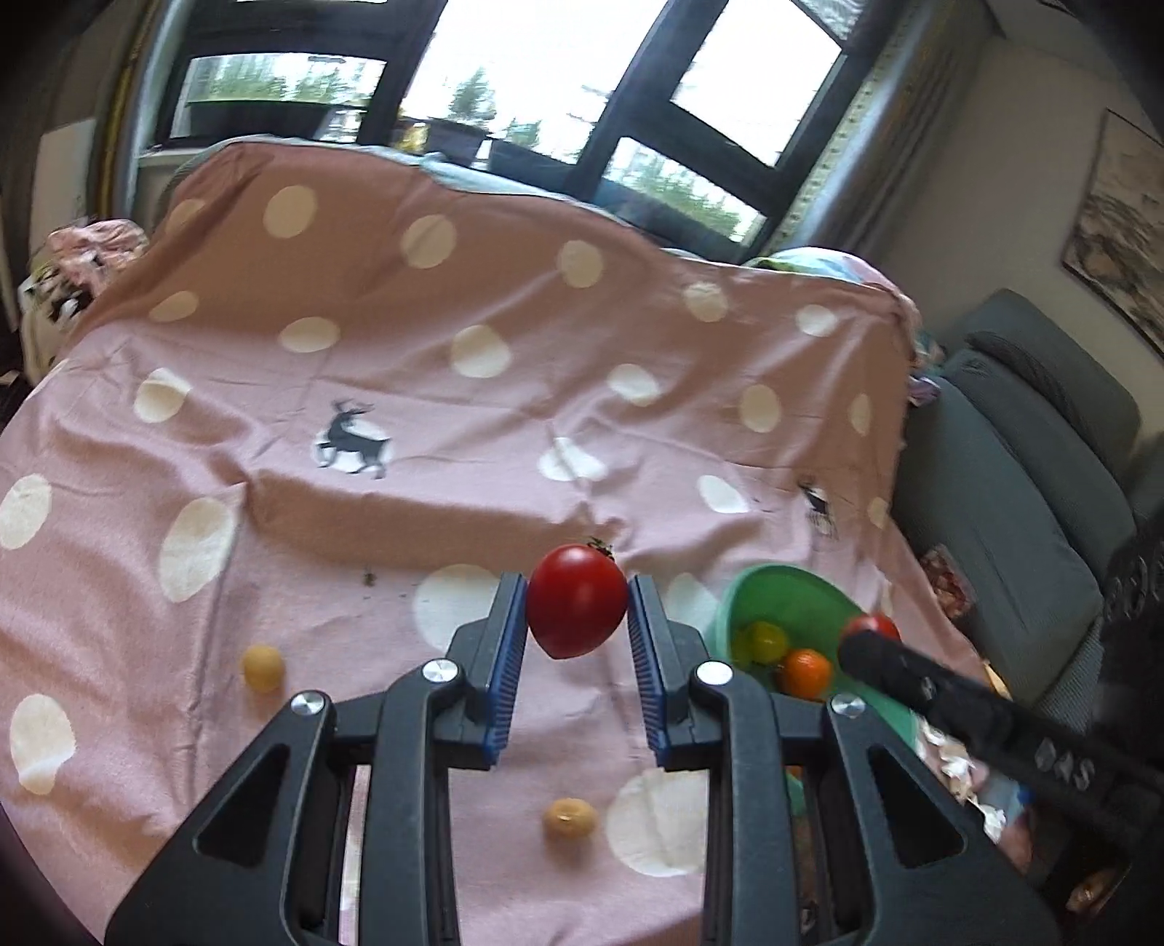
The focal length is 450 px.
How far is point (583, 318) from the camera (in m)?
0.539
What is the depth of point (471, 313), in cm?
47.8
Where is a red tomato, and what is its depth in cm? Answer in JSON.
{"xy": [577, 601], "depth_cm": 10.7}
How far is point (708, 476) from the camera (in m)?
0.517
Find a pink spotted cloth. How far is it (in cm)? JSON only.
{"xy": [452, 408], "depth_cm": 41.4}
